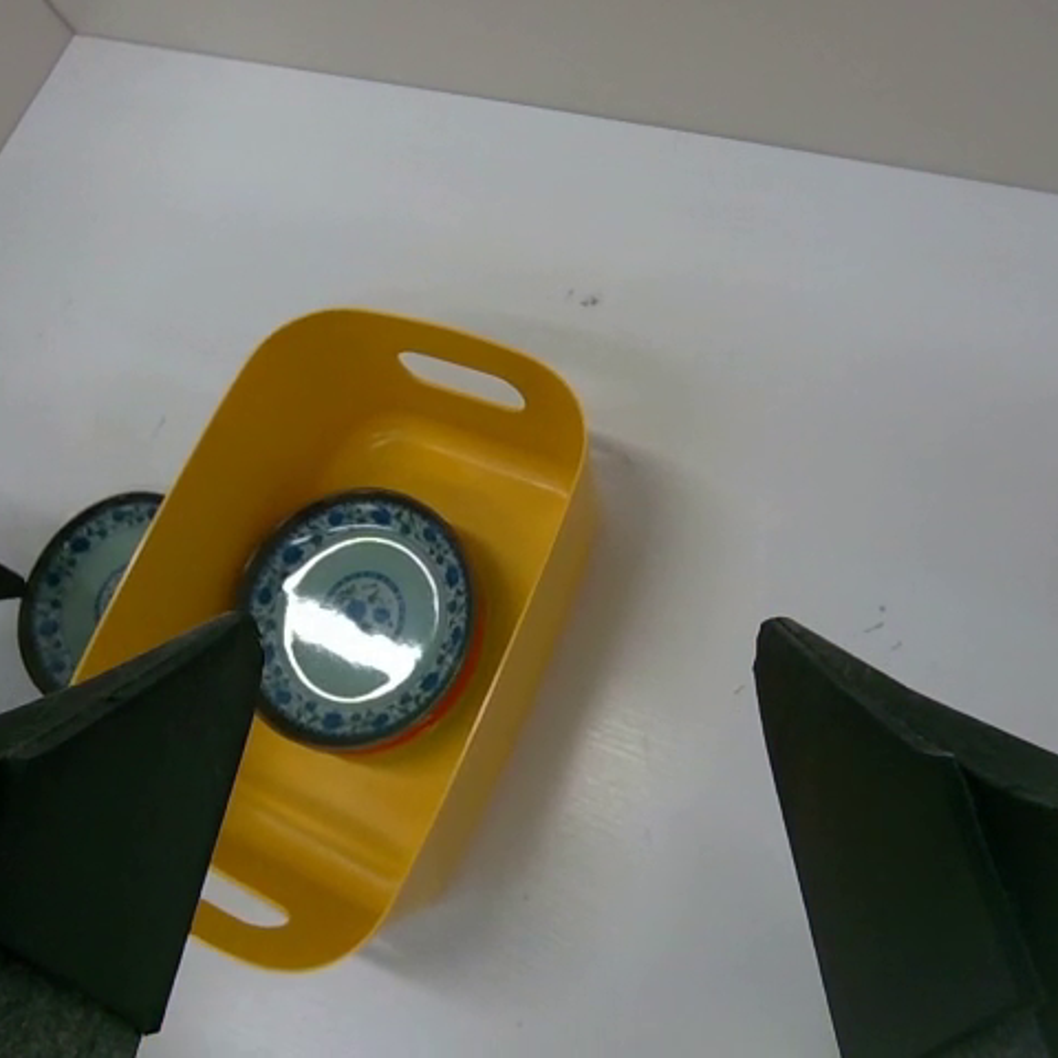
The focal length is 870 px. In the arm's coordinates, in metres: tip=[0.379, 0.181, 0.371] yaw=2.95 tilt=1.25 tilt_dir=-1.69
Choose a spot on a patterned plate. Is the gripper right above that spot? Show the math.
Patterned plate: pixel (358, 596)
Going straight down, the gripper lands at: (678, 787)
Gap right in the image ≈ -0.174 m
Gap up in the image ≈ 0.105 m
Image right, in the arm's axes = (cos(yaw), sin(yaw)) = (cos(2.95), sin(2.95)) = (-0.982, 0.190)
Image up, in the arm's axes = (-sin(yaw), cos(yaw)) = (-0.190, -0.982)
Move = gap right × image right + gap up × image up = -0.174 × (-0.982, 0.190) + 0.105 × (-0.190, -0.982) = (0.151, -0.136) m
New position = tip + move = (0.379, 0.181) + (0.151, -0.136) = (0.530, 0.045) m
Length of the move = √(0.151² + (-0.136)²) = 0.203 m
Lined up (within 0.02 m)? 0.203 ≥ 0.02, so no
